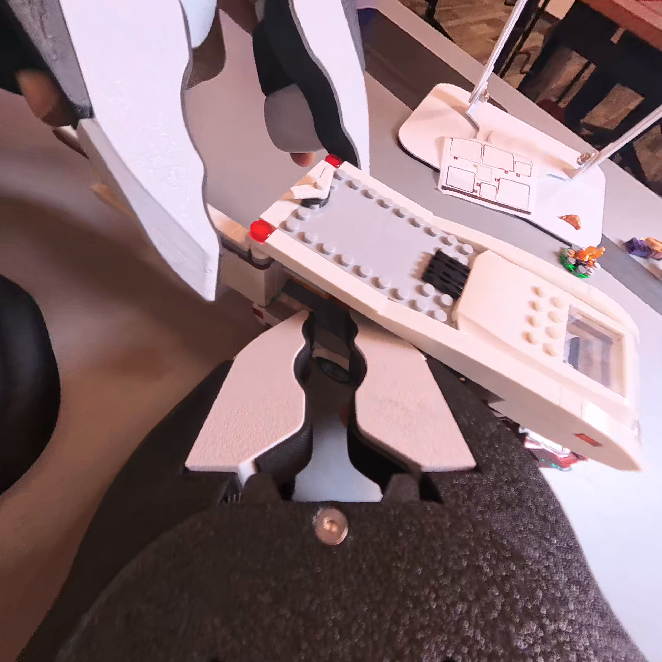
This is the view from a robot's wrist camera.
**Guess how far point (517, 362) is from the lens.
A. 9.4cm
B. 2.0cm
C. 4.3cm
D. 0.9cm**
A.

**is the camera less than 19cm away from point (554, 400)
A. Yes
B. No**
A.

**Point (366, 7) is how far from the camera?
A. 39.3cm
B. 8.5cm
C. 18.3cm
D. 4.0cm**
A.

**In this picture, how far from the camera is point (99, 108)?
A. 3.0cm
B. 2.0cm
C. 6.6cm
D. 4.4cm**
C.

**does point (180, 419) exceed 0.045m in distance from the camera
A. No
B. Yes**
B.

